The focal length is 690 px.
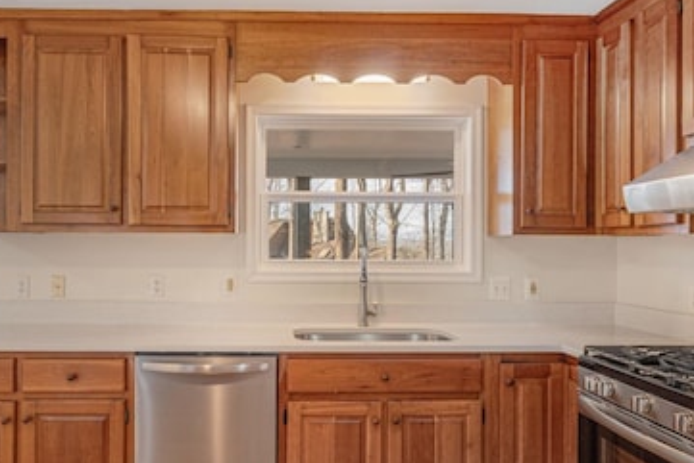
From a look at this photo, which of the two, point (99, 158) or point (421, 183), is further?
point (421, 183)

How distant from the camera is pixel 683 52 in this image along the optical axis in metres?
2.74

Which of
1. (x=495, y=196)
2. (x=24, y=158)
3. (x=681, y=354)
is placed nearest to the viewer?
(x=681, y=354)

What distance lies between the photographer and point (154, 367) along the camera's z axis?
276 cm

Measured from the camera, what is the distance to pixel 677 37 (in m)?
2.77

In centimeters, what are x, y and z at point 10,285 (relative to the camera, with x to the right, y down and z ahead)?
(-171, 27, 334)

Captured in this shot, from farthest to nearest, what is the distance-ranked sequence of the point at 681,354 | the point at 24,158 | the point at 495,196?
the point at 495,196 → the point at 24,158 → the point at 681,354

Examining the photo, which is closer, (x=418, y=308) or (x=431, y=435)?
(x=431, y=435)

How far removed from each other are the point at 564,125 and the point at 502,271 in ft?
2.61

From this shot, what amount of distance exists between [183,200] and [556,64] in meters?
1.86

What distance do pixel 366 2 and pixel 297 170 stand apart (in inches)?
35.6

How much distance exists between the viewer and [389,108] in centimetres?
356

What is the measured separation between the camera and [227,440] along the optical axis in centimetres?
279

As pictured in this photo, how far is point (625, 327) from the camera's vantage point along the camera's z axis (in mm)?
3565

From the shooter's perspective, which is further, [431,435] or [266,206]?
[266,206]

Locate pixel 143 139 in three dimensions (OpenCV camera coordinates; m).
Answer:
(-0.94, -0.42, 3.08)

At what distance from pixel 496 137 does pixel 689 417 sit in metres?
1.88

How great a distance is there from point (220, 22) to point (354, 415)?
6.12ft

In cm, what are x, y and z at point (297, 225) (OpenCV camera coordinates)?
(-27, -3, 356)

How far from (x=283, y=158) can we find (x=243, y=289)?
0.71 metres

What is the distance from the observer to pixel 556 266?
12.1ft

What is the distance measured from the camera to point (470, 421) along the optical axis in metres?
2.93

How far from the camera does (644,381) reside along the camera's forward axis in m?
2.16
